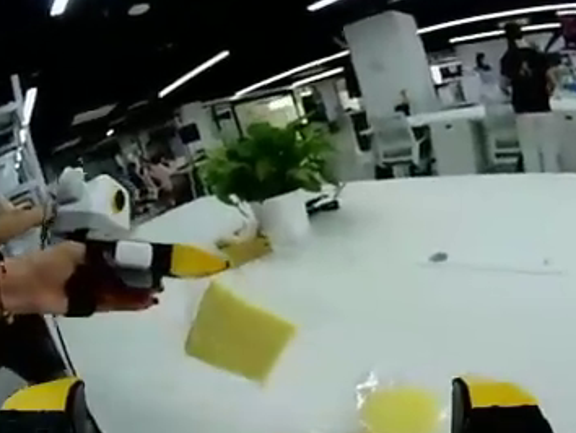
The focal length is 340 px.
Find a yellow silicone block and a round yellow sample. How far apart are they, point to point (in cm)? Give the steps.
Yellow silicone block: pixel (241, 331), depth ≈ 28.8 cm
Round yellow sample: pixel (399, 424), depth ≈ 26.4 cm
Gap in the image plane ≈ 17.0 cm
Depth gap = 28.8 - 26.4 = 2.4 cm
Distance = √(gap in the image plane² + depth gap²) = √(17.0² + 2.4²) = 17.2 cm
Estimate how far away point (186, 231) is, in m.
1.392
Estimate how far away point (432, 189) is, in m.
0.985
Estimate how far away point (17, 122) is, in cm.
201.1
